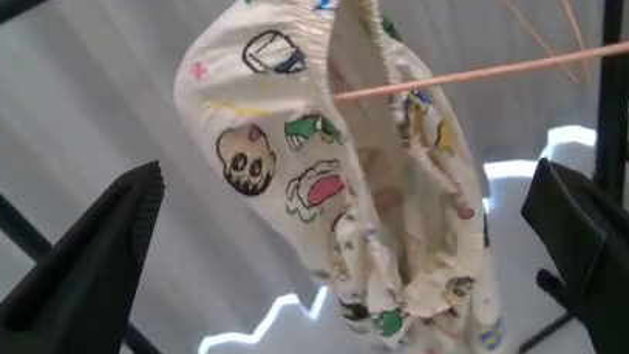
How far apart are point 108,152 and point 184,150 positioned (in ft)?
0.525

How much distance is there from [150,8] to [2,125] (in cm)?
34.9

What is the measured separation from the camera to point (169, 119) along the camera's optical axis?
1058 millimetres

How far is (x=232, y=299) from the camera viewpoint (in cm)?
145.3

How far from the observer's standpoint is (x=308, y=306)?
1.475 m

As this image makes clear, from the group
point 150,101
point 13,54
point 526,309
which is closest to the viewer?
point 13,54

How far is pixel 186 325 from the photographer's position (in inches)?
56.12

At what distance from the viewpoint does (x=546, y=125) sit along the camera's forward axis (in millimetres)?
1614

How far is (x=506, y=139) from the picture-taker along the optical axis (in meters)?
1.571

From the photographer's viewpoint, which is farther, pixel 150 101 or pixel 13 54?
pixel 150 101

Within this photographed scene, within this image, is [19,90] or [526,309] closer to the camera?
[19,90]

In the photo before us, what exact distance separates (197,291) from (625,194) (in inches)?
40.77

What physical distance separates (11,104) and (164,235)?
17.86 inches

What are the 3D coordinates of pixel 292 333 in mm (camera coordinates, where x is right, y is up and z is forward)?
(-63, -451, 1444)

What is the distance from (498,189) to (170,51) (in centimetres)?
105.5

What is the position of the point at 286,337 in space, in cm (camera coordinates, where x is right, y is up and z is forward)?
(-8.0, -46.2, 143.7)

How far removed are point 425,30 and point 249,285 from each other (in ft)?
2.755

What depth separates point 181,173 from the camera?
1.151 meters

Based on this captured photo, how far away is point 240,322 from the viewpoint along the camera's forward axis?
1.523m

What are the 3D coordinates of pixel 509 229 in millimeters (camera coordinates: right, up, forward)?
(552, -149, 1434)

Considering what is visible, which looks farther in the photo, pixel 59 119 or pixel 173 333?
pixel 173 333

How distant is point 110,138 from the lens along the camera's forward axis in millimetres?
1021

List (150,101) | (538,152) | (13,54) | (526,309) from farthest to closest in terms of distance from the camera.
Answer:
(538,152) > (526,309) > (150,101) > (13,54)
